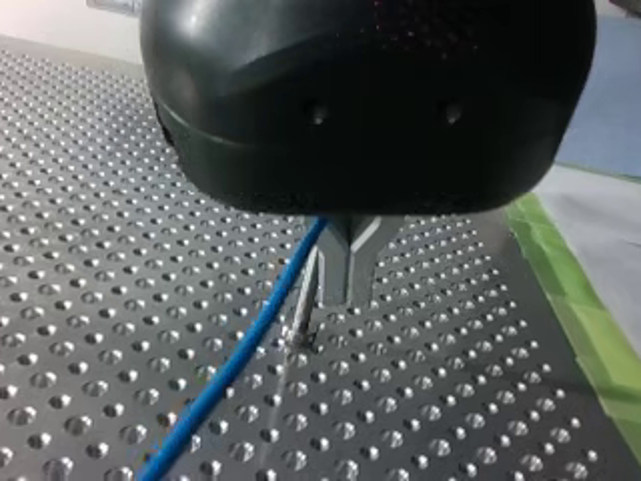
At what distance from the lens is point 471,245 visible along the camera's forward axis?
442 millimetres

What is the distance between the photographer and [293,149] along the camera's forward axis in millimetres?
86

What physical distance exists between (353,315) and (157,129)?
27.8 centimetres

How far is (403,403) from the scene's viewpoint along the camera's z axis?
0.884ft

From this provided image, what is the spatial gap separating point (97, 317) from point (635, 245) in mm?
457

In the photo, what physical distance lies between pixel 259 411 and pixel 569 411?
0.152 metres

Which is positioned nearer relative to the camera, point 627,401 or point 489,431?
point 489,431

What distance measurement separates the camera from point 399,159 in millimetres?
88

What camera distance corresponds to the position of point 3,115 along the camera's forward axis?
0.465 m

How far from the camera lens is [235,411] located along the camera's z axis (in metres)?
0.241

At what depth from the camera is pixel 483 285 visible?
38.8 centimetres

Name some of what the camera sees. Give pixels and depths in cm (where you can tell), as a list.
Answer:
- thin post [301,313]: 28.9 cm
- blue cable [239,361]

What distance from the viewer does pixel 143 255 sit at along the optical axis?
13.00 inches

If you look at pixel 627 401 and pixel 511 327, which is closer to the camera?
pixel 627 401

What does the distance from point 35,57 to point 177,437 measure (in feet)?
1.761

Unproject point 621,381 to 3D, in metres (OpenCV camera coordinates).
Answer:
(0.159, 0.075, 0.325)

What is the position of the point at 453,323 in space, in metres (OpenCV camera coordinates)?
(0.074, 0.046, 0.340)

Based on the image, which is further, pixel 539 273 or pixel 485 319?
pixel 539 273
